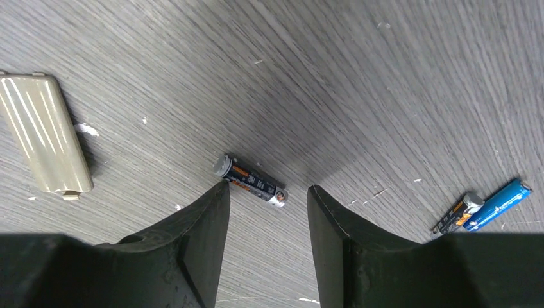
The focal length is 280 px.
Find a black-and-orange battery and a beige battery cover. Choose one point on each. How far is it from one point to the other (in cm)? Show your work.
Black-and-orange battery: pixel (250, 179), depth: about 14.0 cm
Beige battery cover: pixel (45, 131), depth: about 11.8 cm
Offset across the image: about 8.9 cm
Depth offset = 14.0 - 11.8 = 2.2 cm
Straight-line distance = sqrt(offset across the image^2 + depth offset^2) = sqrt(8.9^2 + 2.2^2) = 9.2 cm
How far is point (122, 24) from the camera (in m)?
0.095
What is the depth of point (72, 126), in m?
0.117
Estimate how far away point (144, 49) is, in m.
0.101
